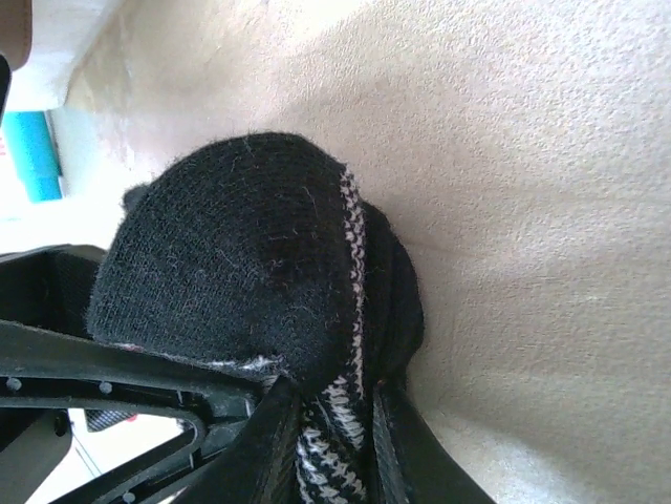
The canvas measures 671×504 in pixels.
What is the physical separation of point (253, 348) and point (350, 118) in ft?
0.20

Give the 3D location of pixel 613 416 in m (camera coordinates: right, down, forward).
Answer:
(0.048, 0.029, 0.071)

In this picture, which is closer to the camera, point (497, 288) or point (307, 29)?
point (497, 288)

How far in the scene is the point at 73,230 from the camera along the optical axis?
0.36 metres

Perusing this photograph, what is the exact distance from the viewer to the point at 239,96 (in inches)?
5.31

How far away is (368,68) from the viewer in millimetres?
94

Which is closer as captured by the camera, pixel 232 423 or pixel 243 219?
pixel 243 219

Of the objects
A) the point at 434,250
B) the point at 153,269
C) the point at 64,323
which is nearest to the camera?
the point at 153,269

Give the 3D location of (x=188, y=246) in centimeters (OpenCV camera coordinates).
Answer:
(-2.4, -0.1, 6.8)

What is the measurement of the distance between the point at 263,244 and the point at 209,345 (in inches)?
0.82

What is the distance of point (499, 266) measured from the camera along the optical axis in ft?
0.26

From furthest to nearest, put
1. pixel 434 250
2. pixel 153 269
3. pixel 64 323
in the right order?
pixel 64 323
pixel 434 250
pixel 153 269

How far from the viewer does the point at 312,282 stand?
7.0 cm

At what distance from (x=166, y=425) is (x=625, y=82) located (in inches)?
11.76

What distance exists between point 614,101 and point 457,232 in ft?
0.11

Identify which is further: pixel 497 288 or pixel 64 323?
pixel 64 323

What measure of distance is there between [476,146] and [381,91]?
27mm

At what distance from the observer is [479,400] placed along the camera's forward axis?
3.53 inches

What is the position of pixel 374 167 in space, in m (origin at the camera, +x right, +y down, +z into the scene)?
(0.010, -0.020, 0.099)

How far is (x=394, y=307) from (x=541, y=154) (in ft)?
0.13

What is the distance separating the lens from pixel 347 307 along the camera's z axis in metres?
0.07

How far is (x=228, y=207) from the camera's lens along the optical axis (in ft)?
0.23

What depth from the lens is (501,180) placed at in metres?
0.08
